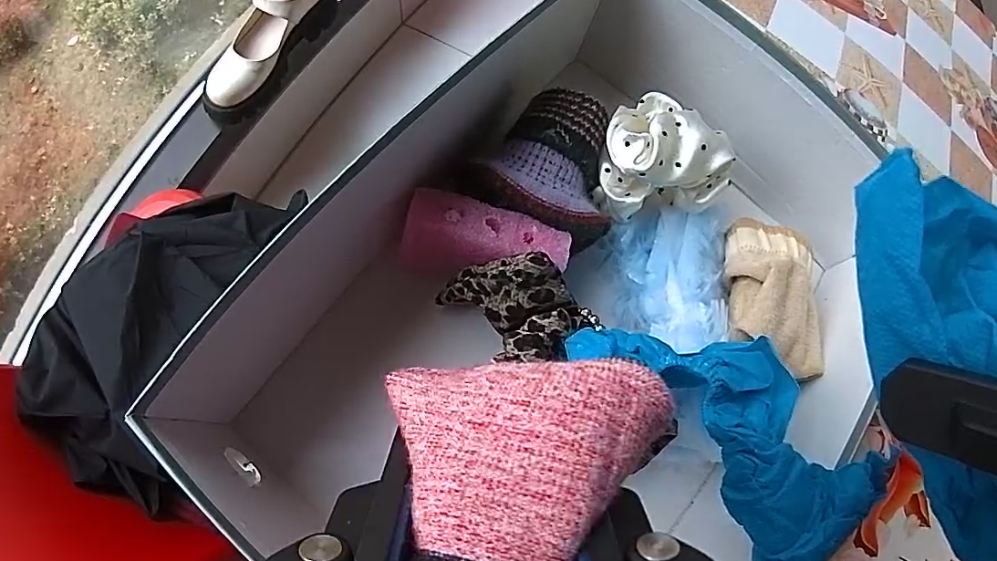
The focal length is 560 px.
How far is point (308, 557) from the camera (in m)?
0.075
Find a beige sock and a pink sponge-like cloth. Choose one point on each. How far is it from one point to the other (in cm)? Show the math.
Beige sock: pixel (775, 291), depth ≈ 22.7 cm
Pink sponge-like cloth: pixel (479, 232), depth ≈ 22.9 cm
Gap in the image plane ≈ 13.4 cm
Depth gap = 22.9 − 22.7 = 0.2 cm
Straight-line distance = √(gap in the image plane² + depth gap²) = √(13.4² + 0.2²) = 13.4 cm
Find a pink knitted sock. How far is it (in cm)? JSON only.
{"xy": [524, 455], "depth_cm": 8.6}
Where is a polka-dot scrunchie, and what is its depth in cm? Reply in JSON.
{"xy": [666, 159], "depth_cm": 21.4}
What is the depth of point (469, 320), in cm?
26.6
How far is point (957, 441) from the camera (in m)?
0.082
